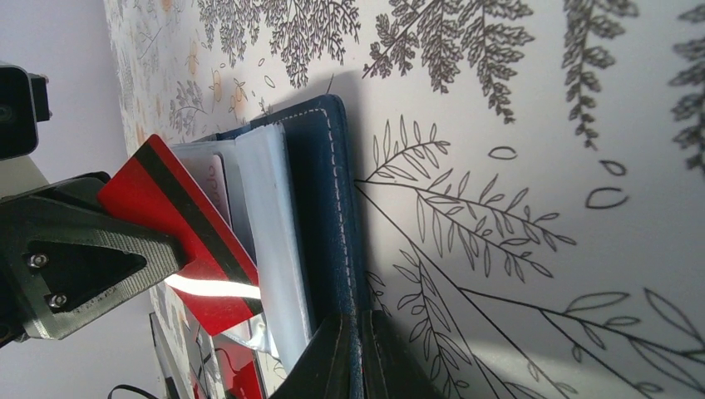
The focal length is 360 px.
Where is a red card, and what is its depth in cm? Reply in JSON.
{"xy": [153, 195], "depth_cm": 15.3}
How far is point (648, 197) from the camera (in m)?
0.045
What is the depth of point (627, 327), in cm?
4.9
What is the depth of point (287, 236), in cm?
10.6
